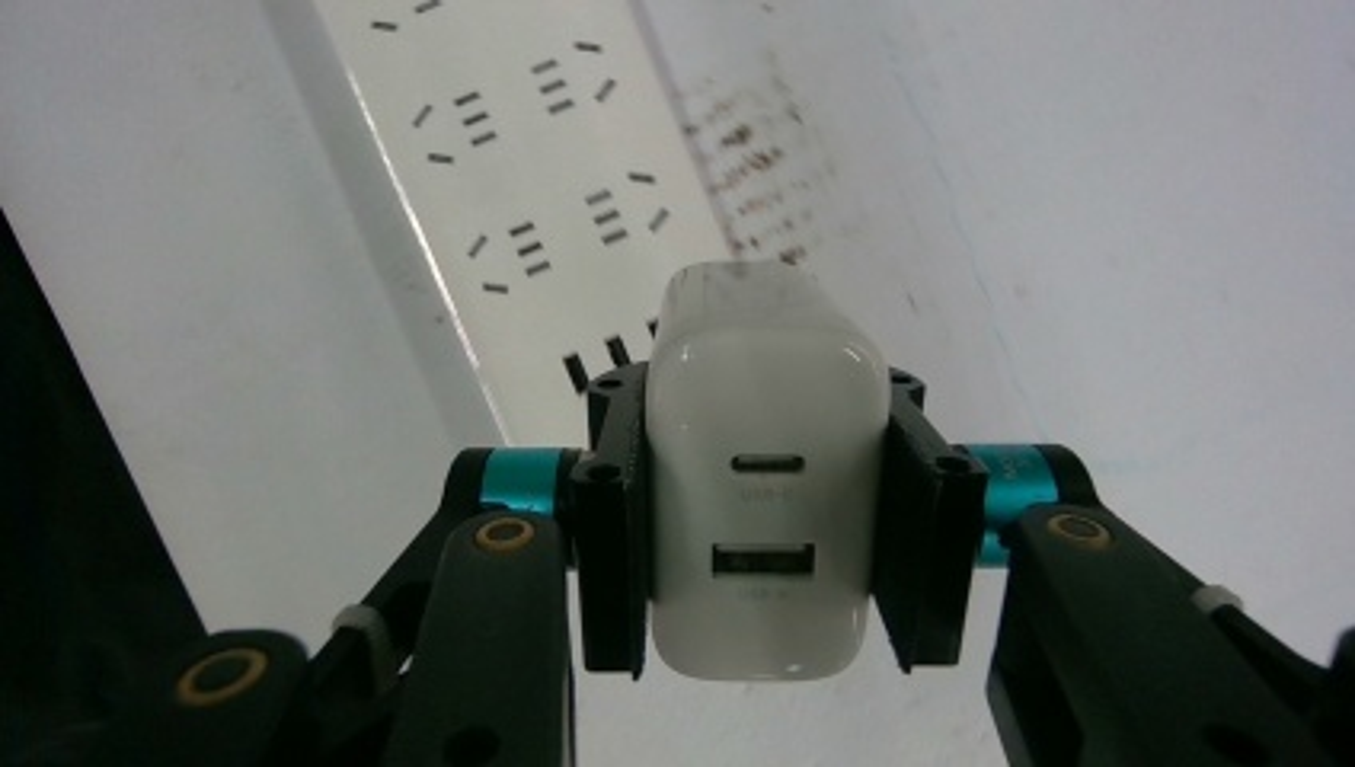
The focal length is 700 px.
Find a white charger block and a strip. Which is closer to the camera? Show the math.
White charger block: at (768, 493), depth: about 8.8 cm
Strip: at (516, 193), depth: about 20.9 cm
Comparison: 8.8 < 20.9
Closer: white charger block
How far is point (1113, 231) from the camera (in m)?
0.24
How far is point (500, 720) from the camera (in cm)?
4.9
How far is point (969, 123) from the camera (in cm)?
24.0
